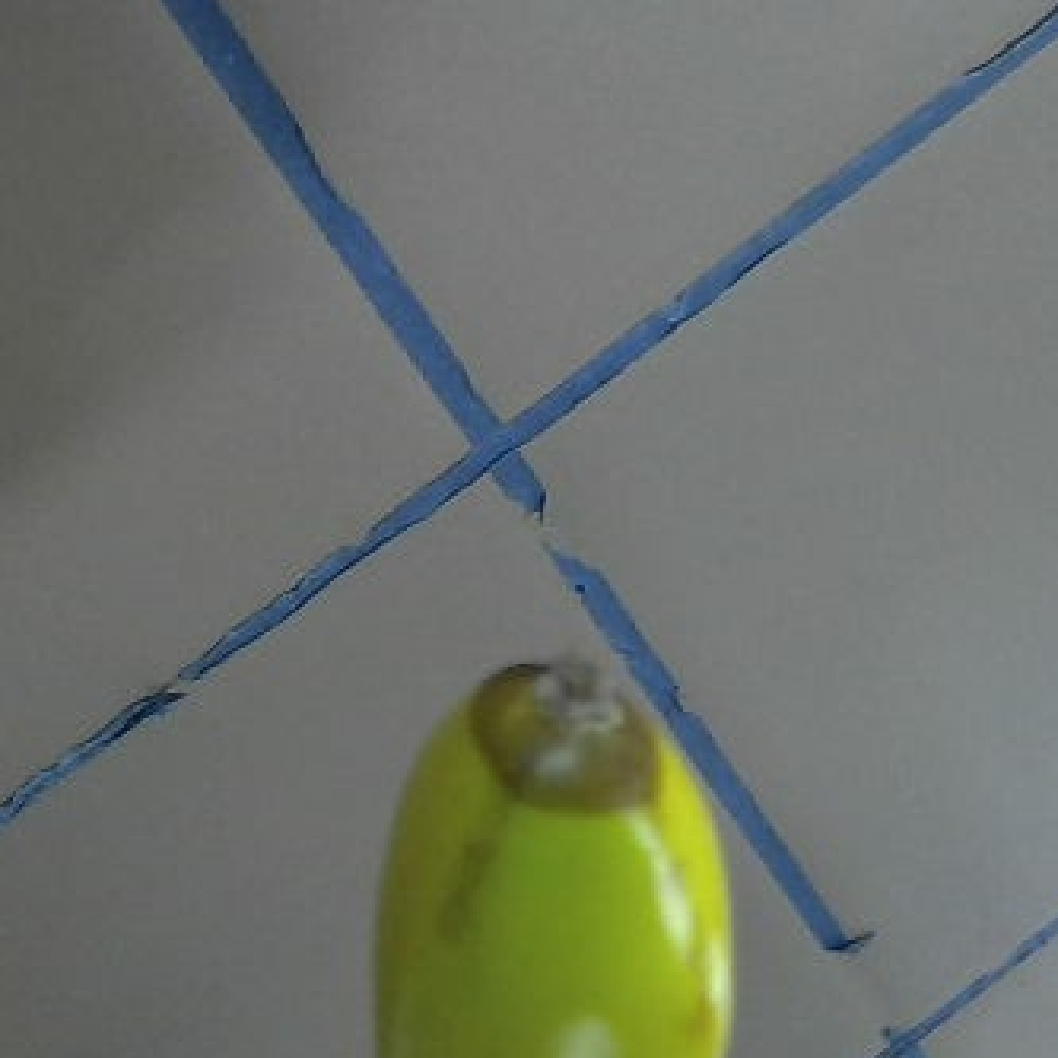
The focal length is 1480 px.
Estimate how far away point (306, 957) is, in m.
0.46
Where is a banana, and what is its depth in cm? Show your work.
Pixel: (554, 948)
Endpoints: (386, 878), (725, 878)
Span in pixels = 725 - 386 = 339 px
True span ~ 3.2 cm
Depth = focal length * true span / span in pixels = 1480 * 3.2 / 339 = 14.0 cm
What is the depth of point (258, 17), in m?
0.32
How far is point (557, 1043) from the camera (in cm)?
13.2
